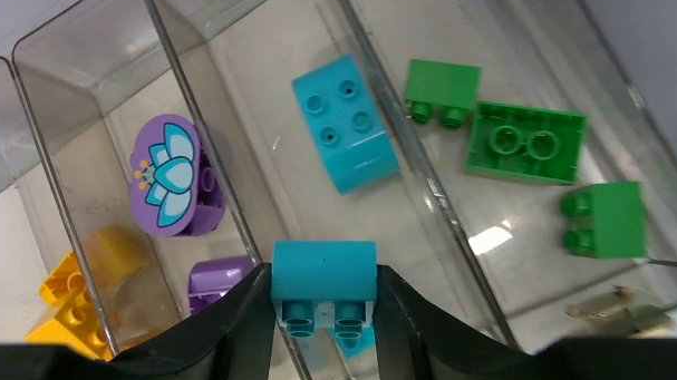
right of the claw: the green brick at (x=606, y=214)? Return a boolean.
true
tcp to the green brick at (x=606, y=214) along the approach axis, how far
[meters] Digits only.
0.037
